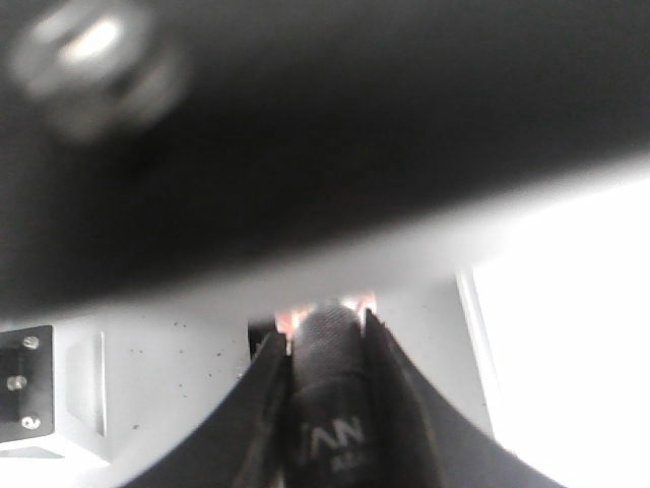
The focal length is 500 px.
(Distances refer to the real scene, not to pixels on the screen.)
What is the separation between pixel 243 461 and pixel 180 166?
0.11 meters

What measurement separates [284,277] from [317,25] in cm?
10.1

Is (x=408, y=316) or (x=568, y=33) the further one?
(x=408, y=316)

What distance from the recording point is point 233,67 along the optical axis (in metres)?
0.14

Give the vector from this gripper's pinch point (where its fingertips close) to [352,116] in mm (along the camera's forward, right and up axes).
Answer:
(36, 6, 67)

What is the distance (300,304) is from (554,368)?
0.964ft

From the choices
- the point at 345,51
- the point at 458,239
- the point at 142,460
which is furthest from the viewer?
the point at 142,460

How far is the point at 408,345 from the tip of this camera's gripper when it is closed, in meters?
0.99

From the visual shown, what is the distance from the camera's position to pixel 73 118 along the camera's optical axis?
148mm

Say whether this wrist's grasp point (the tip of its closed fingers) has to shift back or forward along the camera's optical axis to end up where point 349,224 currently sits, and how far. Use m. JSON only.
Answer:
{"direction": "forward", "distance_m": 0.068}

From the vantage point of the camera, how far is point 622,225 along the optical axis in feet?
1.02

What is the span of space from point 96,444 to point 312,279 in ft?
1.23

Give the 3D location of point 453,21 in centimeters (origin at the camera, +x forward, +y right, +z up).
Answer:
(13.5, 3.5, 5.7)

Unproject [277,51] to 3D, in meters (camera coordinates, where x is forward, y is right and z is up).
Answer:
(0.136, -0.012, 0.049)

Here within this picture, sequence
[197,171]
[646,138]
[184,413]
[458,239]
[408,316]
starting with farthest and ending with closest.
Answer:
1. [408,316]
2. [184,413]
3. [458,239]
4. [646,138]
5. [197,171]

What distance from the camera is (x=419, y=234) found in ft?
0.67

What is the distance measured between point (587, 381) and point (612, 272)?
0.07 meters

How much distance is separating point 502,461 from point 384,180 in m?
0.12

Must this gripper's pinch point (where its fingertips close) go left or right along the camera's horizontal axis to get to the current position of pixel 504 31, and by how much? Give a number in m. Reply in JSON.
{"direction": "right", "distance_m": 0.047}

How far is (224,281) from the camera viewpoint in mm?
201

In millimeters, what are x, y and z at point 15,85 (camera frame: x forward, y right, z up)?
(139, -84, 40)

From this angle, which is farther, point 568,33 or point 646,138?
point 646,138

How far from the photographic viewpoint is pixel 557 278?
1.142 feet

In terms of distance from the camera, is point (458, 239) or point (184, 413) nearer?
point (458, 239)

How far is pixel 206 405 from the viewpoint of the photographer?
72.4 cm

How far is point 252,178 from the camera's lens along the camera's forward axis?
0.16 meters

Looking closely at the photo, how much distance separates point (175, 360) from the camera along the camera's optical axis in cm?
67.1
